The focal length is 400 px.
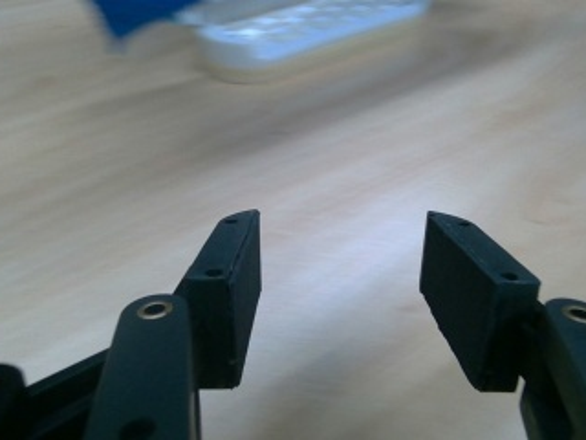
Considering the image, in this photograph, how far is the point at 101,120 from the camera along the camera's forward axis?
21.3 centimetres

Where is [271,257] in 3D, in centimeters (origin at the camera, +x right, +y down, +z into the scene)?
(-0.8, 1.5, 16.1)

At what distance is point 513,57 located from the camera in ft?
0.854

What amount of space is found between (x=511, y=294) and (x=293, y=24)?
0.233 m

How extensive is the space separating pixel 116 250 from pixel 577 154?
228 millimetres

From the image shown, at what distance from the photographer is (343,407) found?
0.126m

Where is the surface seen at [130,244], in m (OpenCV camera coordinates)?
(-0.066, 0.010, 0.163)

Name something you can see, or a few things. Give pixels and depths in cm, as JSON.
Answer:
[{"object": "tray", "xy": [310, 30], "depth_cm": 24.3}]

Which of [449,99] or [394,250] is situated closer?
[394,250]

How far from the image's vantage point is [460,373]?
0.440 feet

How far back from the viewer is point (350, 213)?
6.88 inches

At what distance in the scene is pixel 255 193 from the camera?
0.596ft

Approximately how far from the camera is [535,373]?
66 mm

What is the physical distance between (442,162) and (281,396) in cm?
13.4

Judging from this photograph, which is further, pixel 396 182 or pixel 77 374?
pixel 396 182

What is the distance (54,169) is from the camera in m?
0.189

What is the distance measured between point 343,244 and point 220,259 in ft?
0.298

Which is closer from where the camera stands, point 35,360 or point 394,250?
point 35,360
